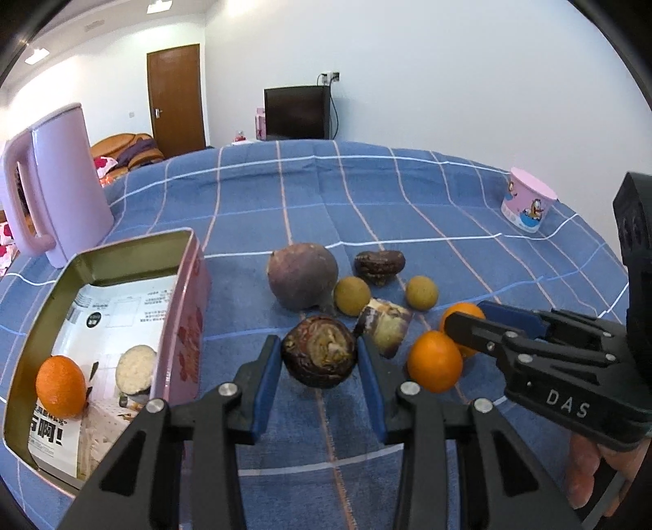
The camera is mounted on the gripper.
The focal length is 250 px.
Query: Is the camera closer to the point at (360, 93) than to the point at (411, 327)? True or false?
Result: false
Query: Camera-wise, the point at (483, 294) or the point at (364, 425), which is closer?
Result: the point at (364, 425)
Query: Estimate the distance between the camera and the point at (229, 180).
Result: 12.4in
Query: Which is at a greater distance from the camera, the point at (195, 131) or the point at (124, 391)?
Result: the point at (195, 131)
